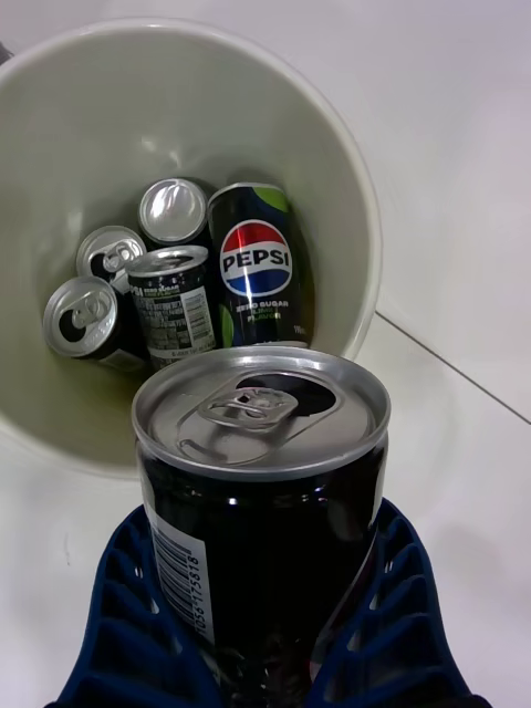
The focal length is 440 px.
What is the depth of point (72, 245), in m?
0.300
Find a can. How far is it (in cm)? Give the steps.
Location: (172, 299)
Endpoints: (138, 313), (209, 298)
Size in pixels = sqrt((209 - 138)^2 + (313 - 298)^2) = 73 px
Real size: about 4.4 cm
Distance from the camera = focal length * real size / size in pixels = 440 * 4.4 / 73 = 26.5 cm
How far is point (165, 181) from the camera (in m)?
0.314
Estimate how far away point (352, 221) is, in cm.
20.9
